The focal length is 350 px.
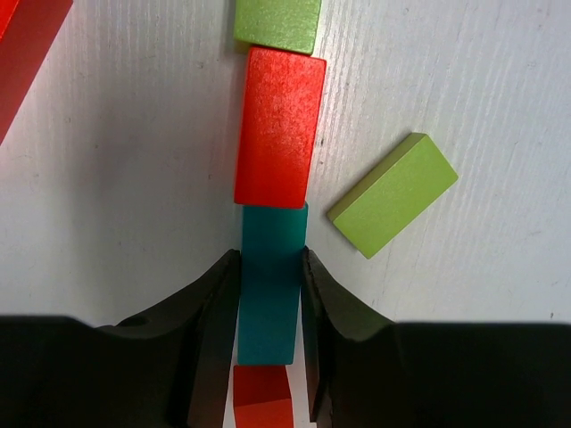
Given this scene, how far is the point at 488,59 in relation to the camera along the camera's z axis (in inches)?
5.47

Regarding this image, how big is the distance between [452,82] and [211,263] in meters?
0.125

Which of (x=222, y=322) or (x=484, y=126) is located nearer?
(x=222, y=322)

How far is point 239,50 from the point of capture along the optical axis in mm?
118

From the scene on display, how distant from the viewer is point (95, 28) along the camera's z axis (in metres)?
0.119

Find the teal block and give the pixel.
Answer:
(269,295)

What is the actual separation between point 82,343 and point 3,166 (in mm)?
127

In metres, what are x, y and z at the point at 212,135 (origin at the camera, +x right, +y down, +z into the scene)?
(-0.028, -0.032, 0.135)

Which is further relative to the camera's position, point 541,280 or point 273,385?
point 541,280

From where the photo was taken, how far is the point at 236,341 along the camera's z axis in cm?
15.9

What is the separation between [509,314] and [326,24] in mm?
167

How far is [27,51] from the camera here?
109 mm

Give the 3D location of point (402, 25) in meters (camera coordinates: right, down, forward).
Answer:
(0.044, -0.074, 0.131)

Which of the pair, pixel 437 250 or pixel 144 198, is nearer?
pixel 144 198

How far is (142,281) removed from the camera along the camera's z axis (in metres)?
0.149

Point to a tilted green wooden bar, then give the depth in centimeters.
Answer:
[393, 195], 13.9 centimeters

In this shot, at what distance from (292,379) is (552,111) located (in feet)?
0.564

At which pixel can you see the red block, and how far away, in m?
(278,125), 0.113 m

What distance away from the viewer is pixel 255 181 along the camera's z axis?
0.385 feet

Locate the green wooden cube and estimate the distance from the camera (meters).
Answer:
(277,21), 0.103 meters

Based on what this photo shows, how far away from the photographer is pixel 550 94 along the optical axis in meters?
0.147
